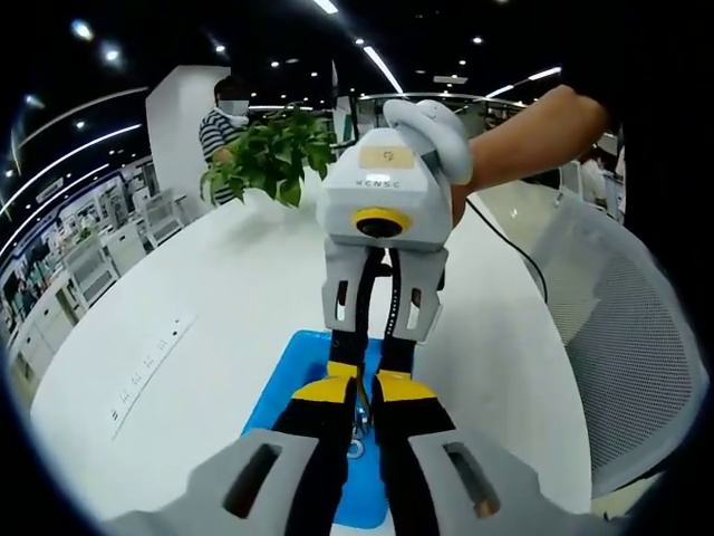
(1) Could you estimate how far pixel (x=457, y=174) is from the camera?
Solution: 10.7 centimeters
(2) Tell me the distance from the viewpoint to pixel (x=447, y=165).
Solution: 10.4 centimeters
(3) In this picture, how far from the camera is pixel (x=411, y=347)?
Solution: 14.5 centimeters
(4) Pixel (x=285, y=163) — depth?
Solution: 51.4 centimeters
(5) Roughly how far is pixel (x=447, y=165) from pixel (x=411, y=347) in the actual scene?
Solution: 11.1 centimeters
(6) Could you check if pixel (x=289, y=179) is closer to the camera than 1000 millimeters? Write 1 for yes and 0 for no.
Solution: 1
